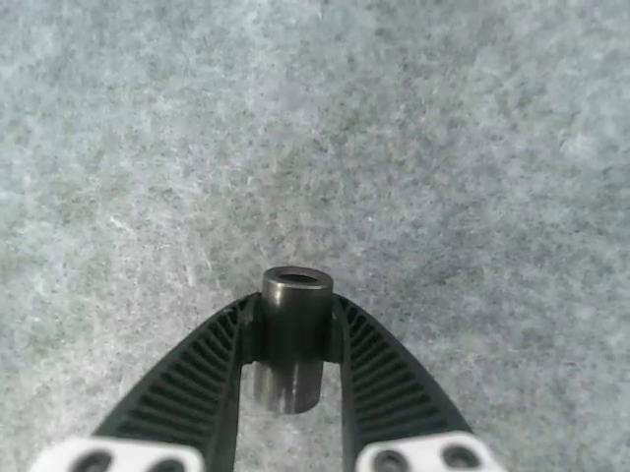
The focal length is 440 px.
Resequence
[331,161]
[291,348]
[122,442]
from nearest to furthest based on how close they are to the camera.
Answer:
1. [122,442]
2. [291,348]
3. [331,161]

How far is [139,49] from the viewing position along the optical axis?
151 millimetres

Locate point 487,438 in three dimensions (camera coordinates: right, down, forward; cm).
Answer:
(4.9, 6.0, 13.3)

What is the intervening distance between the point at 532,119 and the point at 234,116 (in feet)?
0.302

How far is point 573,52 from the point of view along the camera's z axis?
0.426ft

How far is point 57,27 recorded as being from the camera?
156 millimetres

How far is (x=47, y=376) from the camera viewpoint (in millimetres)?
159

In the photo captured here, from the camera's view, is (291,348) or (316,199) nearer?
(291,348)

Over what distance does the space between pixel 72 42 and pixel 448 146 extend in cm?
13.4

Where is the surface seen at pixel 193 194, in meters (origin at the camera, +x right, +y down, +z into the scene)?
(-0.044, -0.014, 0.148)

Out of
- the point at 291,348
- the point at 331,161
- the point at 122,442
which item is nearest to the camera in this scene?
the point at 122,442

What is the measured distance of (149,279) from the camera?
152mm

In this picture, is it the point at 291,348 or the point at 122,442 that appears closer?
the point at 122,442

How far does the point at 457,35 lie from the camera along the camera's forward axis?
13.5 cm

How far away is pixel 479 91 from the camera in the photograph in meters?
0.134

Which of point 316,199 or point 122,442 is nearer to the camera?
point 122,442

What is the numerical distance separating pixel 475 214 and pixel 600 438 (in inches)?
2.93

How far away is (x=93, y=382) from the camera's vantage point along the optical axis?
0.156 m

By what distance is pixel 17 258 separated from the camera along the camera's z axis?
0.161m

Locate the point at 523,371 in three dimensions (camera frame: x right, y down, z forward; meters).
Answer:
(0.059, 0.040, 0.132)

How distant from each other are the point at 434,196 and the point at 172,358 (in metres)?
0.086

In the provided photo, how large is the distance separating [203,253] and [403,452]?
9.6 centimetres

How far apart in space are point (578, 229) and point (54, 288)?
17.4 centimetres
